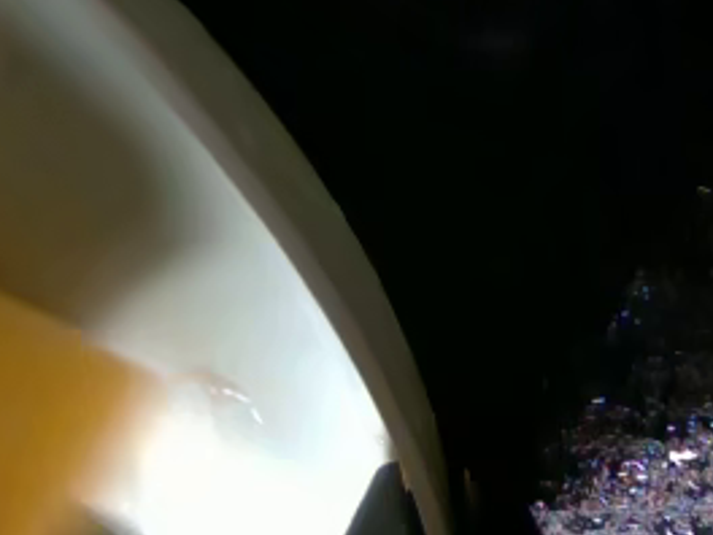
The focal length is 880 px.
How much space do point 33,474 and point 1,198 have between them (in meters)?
0.042

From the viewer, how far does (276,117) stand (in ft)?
0.300

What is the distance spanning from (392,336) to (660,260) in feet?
0.102

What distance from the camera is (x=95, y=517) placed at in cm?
12.8

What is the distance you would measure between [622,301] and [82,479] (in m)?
0.081

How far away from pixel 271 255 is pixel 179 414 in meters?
0.029

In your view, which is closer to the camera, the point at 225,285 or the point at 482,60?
the point at 482,60

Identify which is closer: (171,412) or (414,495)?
(414,495)

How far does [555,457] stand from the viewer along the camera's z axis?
0.095 meters

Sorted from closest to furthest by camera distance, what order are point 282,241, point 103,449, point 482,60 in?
point 482,60 < point 282,241 < point 103,449

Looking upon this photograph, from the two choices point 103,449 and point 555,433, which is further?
point 103,449

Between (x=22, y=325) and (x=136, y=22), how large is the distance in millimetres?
46

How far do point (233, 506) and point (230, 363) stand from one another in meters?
0.022

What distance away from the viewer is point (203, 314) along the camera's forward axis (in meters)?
0.108

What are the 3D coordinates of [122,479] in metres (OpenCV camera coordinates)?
(-0.031, 0.029, 0.124)

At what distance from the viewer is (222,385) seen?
0.112m

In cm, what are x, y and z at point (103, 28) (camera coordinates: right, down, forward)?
(-2.7, -2.6, 9.4)

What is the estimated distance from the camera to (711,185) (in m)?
0.074

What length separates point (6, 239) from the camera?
0.369 ft

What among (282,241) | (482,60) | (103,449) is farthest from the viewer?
(103,449)

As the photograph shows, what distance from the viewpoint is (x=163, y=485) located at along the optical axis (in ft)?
0.399

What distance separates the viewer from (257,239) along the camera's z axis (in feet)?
0.329

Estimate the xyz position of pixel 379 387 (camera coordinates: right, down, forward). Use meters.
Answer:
(0.003, 0.013, 0.098)
